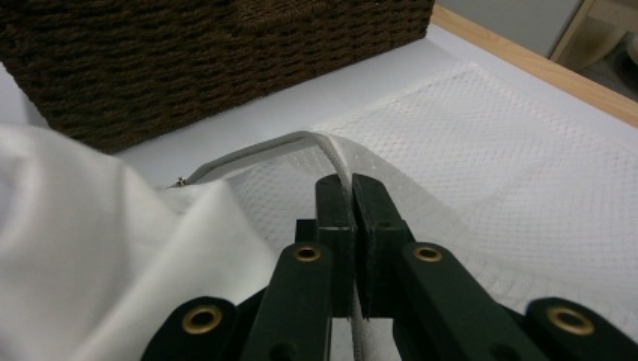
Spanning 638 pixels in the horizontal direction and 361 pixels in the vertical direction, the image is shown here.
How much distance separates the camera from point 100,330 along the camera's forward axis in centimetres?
16.8

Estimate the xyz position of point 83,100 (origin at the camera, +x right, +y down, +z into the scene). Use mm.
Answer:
(-160, -54, 220)

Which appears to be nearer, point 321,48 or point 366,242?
point 366,242

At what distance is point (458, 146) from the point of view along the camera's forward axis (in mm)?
263

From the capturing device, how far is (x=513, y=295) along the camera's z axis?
0.608ft

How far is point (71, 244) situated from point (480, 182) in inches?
10.66

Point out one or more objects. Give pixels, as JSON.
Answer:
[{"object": "white mesh bag", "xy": [483, 143]}]

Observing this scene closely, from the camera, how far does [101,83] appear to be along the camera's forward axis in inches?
8.66

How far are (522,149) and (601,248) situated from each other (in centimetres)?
8.9

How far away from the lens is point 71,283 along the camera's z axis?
181 millimetres

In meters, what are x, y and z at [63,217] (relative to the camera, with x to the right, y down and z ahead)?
(-0.153, 0.022, 0.195)

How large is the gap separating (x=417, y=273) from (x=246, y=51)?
0.248 meters

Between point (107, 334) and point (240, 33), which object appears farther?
point (240, 33)

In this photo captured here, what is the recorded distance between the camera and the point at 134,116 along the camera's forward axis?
0.806 feet

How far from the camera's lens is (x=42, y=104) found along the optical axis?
20.9 cm

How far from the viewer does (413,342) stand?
6.5 centimetres

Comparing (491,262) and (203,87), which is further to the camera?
(203,87)

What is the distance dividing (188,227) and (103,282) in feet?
0.176
